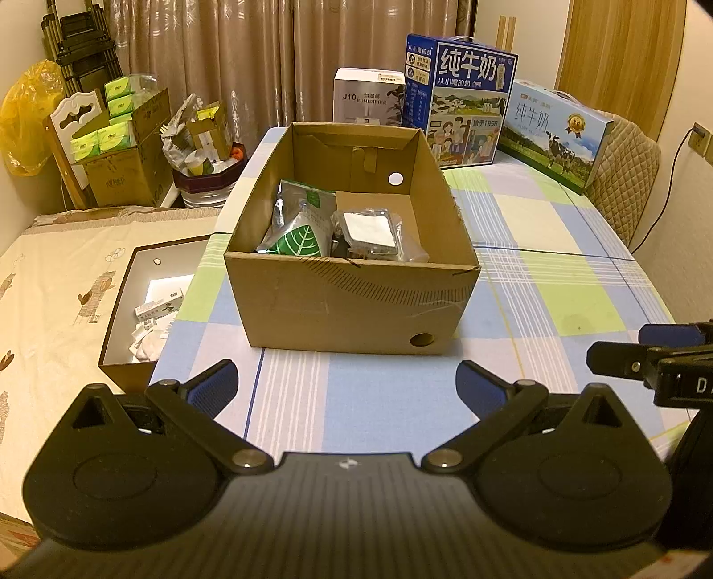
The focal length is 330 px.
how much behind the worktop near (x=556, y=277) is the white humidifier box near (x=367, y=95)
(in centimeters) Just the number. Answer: 10.3
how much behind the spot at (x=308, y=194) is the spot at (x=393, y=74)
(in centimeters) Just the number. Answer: 14.0
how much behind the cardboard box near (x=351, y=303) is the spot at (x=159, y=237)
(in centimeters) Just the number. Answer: 59.9
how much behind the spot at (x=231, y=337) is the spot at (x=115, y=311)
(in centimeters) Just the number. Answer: 21.3
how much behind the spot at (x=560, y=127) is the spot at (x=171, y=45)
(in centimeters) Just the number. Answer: 58.5
